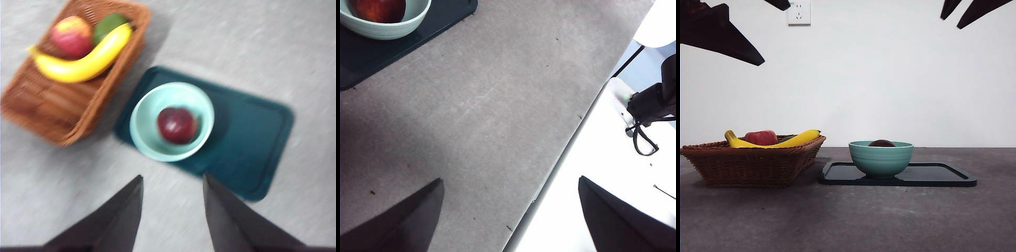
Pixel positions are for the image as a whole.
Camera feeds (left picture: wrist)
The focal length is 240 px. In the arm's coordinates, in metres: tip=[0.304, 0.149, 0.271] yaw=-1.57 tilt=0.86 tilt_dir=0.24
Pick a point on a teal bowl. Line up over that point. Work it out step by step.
Teal bowl: at (145, 123)
Where the gripper would land: (217, 219)
Offset right in the image ≈ -0.097 m
Offset up in the image ≈ 0.138 m
Image right, in the arm's axes = (cos(yaw), sin(yaw)) = (cos(-1.57), sin(-1.57)) = (0.001, -1.000)
Image up, in the arm's axes = (-sin(yaw), cos(yaw)) = (1.000, 0.001)
Move = offset right * image right + offset up * image up = -0.097 * (0.001, -1.000) + 0.138 * (1.000, 0.001) = (0.138, 0.097) m
Goal = tip + move = (0.304, 0.149) + (0.138, 0.097) = (0.442, 0.246) m
Length of the move = sqrt(0.138^2 + 0.097^2) = 0.169 m
Lined up already (within 0.02 m)? 0.169 >= 0.02, so no
